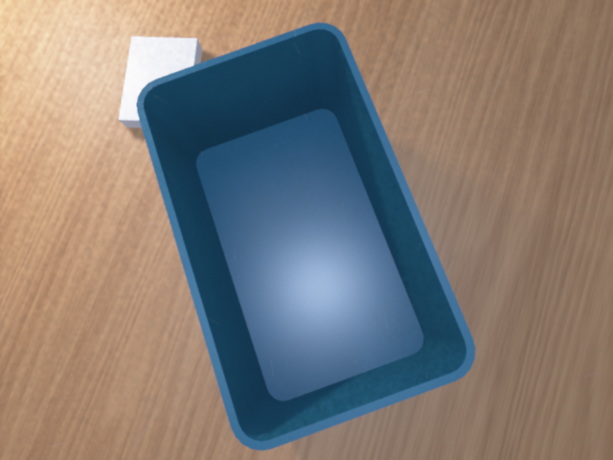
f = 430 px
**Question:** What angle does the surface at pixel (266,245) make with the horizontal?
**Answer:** about 0°

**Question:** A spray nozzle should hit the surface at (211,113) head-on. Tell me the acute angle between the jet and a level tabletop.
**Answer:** about 0°

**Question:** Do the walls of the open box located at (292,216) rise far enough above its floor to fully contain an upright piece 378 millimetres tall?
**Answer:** no

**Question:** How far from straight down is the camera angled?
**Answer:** about 11°

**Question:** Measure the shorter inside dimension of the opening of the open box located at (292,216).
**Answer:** about 206 millimetres

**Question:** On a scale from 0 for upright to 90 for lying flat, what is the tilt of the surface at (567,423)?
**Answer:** about 90°

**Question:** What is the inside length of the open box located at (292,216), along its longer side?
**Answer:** about 350 millimetres

